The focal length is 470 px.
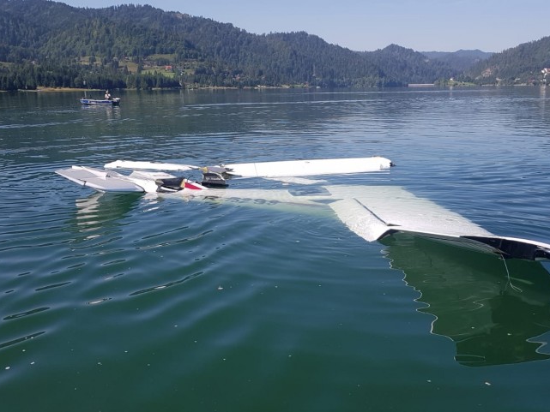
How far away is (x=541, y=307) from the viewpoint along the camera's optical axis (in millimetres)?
10927

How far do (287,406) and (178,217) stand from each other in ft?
39.1

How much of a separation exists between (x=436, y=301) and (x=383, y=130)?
139 feet

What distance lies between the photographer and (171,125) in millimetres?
59911

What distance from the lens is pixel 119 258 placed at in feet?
47.1

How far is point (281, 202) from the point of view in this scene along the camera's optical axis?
66.3 ft

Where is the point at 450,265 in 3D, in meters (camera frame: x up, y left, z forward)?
(-1.78, -5.19, 13.69)

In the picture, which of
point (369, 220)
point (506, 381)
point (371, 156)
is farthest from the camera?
point (371, 156)

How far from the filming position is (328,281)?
1244 centimetres

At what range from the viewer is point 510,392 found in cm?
788

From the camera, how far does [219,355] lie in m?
9.22

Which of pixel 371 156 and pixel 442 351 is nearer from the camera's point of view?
pixel 442 351

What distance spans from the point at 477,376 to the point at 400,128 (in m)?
48.0

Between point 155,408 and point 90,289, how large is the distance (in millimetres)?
5409

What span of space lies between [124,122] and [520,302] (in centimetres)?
6028

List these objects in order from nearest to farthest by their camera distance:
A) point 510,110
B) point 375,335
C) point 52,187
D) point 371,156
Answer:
point 375,335, point 52,187, point 371,156, point 510,110

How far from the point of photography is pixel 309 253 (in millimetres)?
14348

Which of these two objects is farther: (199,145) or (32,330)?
(199,145)

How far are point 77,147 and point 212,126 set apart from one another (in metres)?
21.2

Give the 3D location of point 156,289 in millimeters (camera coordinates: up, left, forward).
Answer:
(-2150, 3053, 12179)

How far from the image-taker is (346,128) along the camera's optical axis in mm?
55590

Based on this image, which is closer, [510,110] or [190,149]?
[190,149]

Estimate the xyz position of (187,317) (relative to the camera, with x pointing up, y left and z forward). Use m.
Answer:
(-2.54, 1.99, 10.73)
